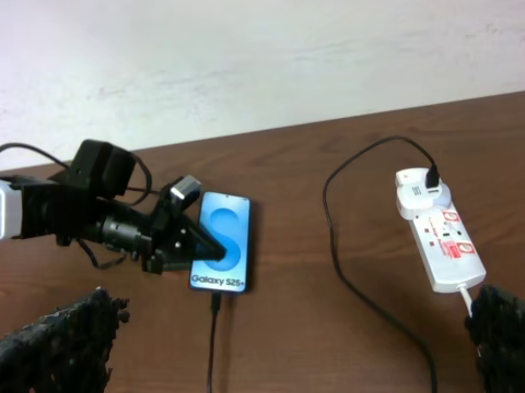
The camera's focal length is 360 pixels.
To drag a cursor across this photo from the phone to the white adapter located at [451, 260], which way would you move the mouse, left or right?
Answer:
right
Suppose a fan blew on the white adapter from the side that faces away from the centre of the picture. Which way would it get pushed, left or right?
Answer:
left
